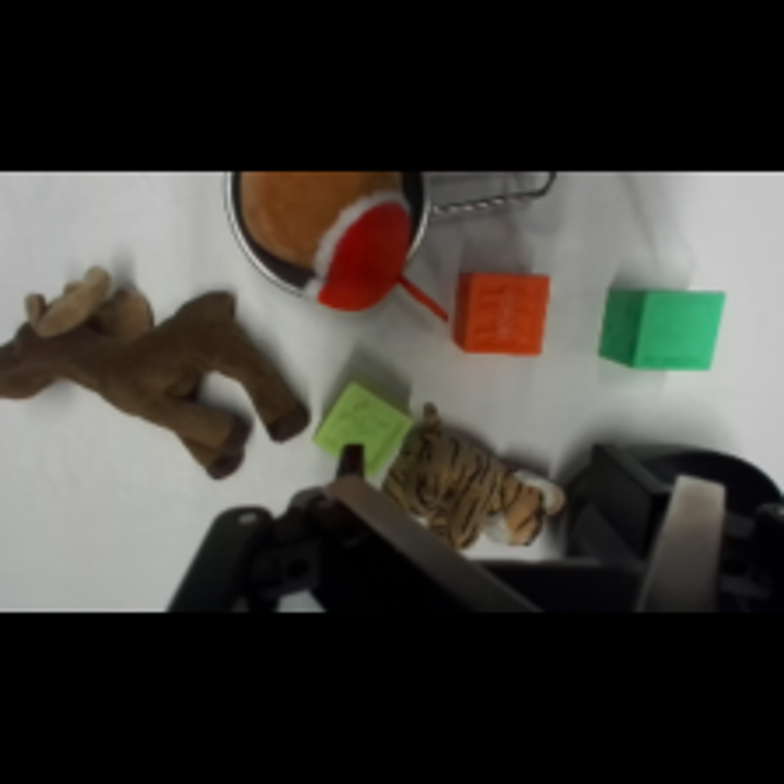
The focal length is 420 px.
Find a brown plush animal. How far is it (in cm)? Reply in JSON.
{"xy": [148, 358], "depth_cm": 29.5}
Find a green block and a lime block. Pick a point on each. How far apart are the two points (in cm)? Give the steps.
Green block: pixel (663, 327), depth ~ 29.3 cm
Lime block: pixel (362, 421), depth ~ 31.2 cm
Offset across the image ~ 22.0 cm
Depth offset = 31.2 - 29.3 = 1.9 cm
Total distance = sqrt(offset across the image**2 + depth offset**2) = sqrt(22.0**2 + 1.9**2) = 22.1 cm
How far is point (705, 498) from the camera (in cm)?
10.2
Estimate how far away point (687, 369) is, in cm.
30.1
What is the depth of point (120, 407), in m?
0.299
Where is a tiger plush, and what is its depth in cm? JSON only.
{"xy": [463, 484], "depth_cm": 31.6}
